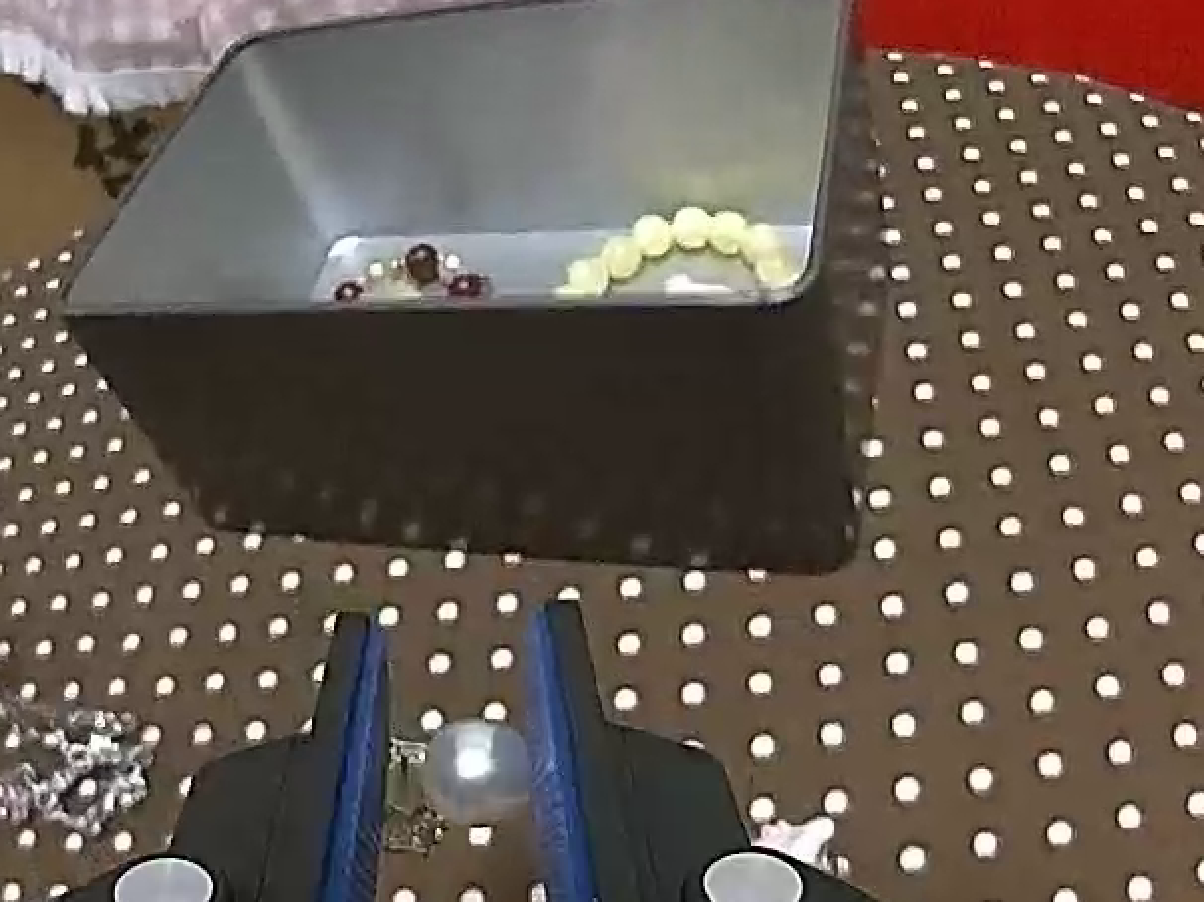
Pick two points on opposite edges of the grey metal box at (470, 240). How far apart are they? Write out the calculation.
Actual size ≈ 11.5 cm
Endpoints: (456, 546), (481, 7)
Size in the image = √((481 − 456)² + (546 − 7)²) = 540 px
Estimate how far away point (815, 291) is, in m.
0.171
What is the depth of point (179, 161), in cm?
26.3
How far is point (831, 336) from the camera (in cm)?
17.8
